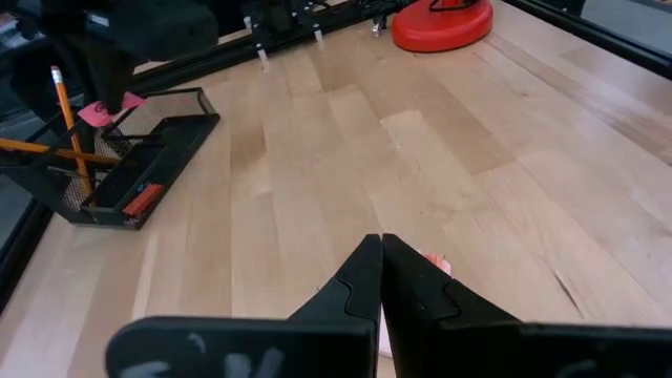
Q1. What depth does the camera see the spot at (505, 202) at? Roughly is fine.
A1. 0.29m

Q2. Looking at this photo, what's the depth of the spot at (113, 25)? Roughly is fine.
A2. 0.22m

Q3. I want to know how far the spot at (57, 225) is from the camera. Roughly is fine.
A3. 0.41m

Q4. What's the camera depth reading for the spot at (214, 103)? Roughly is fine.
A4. 0.54m

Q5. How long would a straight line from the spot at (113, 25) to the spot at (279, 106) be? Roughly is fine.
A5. 0.27m

